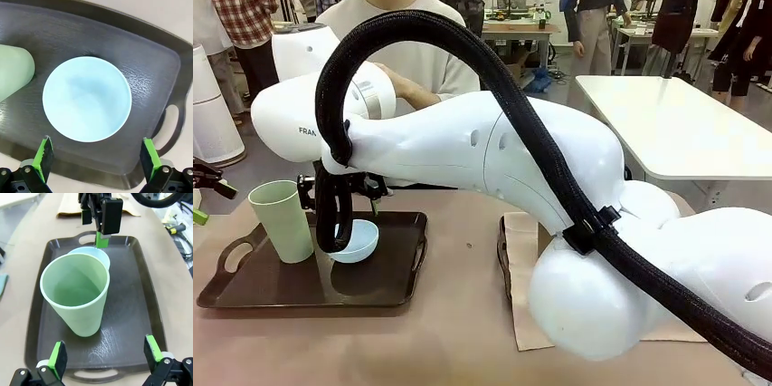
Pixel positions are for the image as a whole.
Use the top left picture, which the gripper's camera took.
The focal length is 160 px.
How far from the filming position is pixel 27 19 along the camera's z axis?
226mm

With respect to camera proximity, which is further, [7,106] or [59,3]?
[7,106]

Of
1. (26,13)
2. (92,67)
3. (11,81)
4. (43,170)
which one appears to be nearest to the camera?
(43,170)

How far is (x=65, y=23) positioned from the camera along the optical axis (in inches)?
9.02

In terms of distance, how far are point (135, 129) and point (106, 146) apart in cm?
6.1

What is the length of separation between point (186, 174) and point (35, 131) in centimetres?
25.5

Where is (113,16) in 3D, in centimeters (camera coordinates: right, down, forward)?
(2.5, -11.2, 21.1)

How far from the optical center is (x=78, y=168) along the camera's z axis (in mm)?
288

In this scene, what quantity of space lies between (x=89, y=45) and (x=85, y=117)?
10.8cm

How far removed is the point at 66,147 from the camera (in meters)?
0.283

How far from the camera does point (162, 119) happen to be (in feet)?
0.872

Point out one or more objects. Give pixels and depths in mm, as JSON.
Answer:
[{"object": "dark brown plastic tray", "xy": [159, 67], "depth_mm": 245}, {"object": "light blue round bowl", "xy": [87, 97], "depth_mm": 212}]

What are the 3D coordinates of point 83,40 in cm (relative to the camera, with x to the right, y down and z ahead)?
(-1.9, -8.4, 23.6)

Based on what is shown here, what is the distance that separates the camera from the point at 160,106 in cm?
26.1

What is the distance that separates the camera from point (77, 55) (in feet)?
0.793

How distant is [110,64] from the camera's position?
0.627 ft

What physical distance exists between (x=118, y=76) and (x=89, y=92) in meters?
0.044

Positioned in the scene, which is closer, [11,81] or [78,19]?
[11,81]
